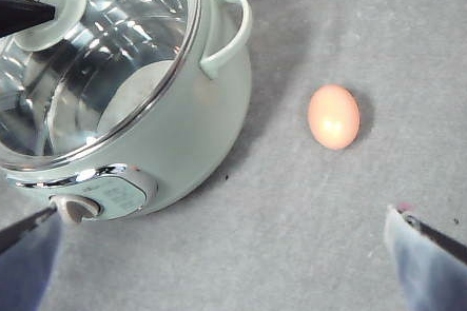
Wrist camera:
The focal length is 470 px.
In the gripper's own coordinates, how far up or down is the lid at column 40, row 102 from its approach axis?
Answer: Move 0.074 meters down.
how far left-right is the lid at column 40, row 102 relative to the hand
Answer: Roughly 0.191 meters left for the lid.
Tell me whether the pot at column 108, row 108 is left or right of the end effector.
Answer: Pretty sure it's left.
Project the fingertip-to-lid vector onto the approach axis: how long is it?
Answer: Estimated 0.332 meters.
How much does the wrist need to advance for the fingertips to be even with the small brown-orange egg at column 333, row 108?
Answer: 0.257 meters or so.
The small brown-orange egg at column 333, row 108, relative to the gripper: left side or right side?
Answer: Confirmed: right.
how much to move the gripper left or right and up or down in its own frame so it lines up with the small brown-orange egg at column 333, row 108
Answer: You'd move 0.082 meters right and 0.054 meters down.
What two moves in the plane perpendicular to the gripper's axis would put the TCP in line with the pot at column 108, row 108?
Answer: Go 0.135 meters left and 0.092 meters down.
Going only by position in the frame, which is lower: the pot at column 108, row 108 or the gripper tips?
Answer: The gripper tips are lower in the frame.
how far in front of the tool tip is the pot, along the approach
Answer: Close to 0.368 meters.
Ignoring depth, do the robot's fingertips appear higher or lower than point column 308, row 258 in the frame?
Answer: In the frame, the robot's fingertips appear higher than point column 308, row 258.
